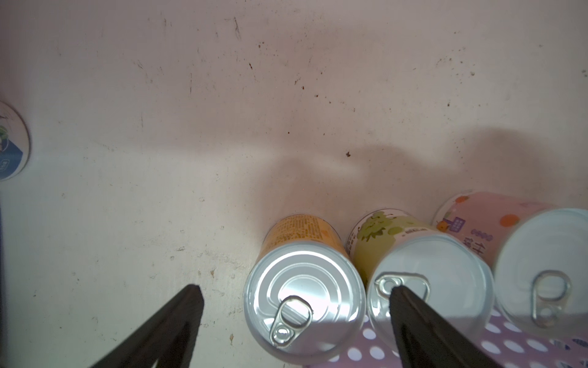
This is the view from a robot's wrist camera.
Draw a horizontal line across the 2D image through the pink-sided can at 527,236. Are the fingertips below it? yes
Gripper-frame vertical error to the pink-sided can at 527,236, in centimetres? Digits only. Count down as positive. -0.6
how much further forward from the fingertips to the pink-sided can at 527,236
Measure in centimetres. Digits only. 3.1
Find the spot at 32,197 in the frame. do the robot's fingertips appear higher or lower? lower
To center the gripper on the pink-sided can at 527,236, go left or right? right
